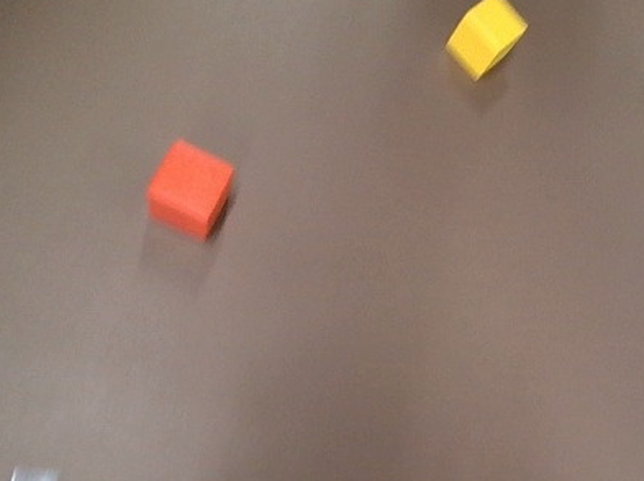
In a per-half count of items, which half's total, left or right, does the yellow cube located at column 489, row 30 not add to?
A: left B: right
A
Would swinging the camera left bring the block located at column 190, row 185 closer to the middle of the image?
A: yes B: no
A
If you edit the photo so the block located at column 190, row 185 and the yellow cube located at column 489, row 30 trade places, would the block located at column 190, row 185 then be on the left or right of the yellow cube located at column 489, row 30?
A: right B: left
A
